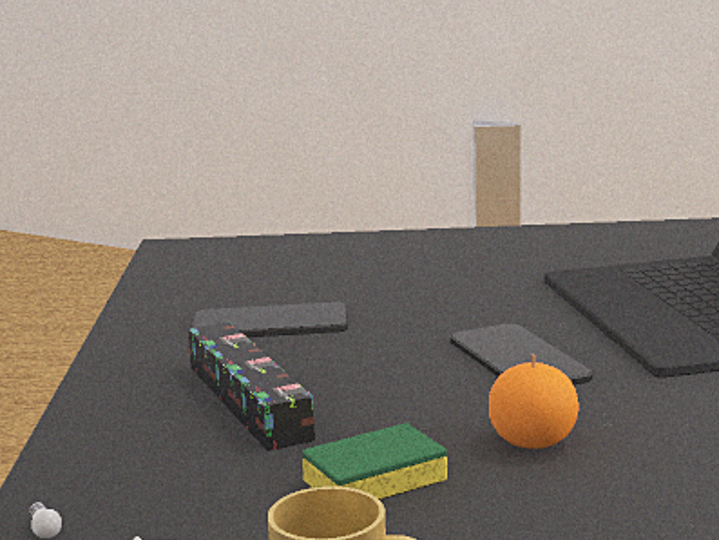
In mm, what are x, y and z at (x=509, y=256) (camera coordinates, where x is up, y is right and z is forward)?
(16, 179, 1558)

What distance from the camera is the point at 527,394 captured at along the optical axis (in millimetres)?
1009

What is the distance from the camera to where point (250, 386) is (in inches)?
42.65

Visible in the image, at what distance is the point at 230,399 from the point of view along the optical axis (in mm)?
1130

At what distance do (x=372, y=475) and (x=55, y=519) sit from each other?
0.746ft

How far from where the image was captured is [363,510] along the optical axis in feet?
2.581

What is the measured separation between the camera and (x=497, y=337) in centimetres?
126.6

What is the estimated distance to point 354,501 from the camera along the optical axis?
2.590 feet

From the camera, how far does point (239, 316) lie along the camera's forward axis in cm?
135.9

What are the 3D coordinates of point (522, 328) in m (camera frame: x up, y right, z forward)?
(-0.058, 0.161, 1.288)

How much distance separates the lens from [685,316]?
1292mm

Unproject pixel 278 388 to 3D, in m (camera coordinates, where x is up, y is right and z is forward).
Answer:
(-0.098, -0.067, 1.077)

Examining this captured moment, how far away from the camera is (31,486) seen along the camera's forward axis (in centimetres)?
101.2
